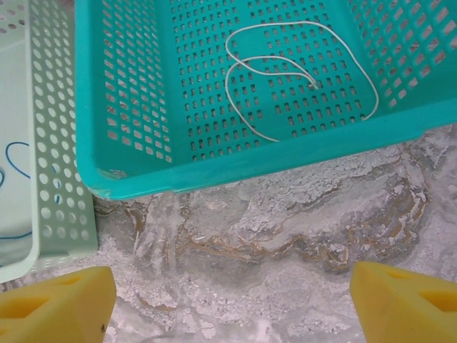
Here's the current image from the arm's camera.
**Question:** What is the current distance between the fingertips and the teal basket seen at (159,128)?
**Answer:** 8 inches

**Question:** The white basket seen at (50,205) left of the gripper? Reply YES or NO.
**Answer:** YES

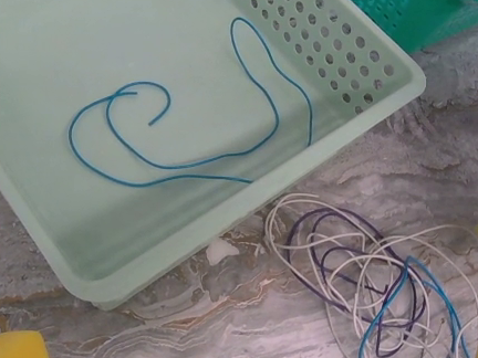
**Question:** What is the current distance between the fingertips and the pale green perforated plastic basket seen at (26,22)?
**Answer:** 14 inches

